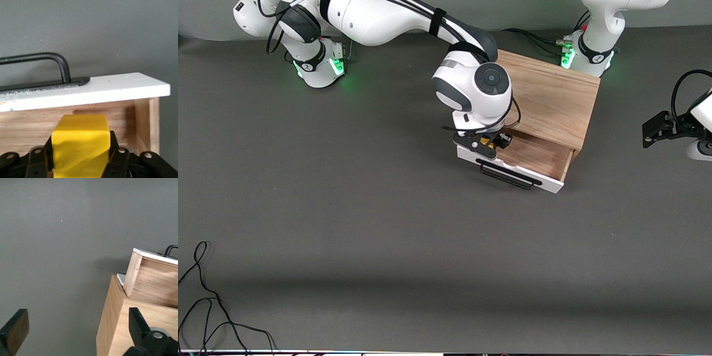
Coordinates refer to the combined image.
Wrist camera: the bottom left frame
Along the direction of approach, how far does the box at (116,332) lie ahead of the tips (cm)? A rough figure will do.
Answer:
24 cm.
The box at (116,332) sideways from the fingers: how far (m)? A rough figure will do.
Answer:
0.07 m right.
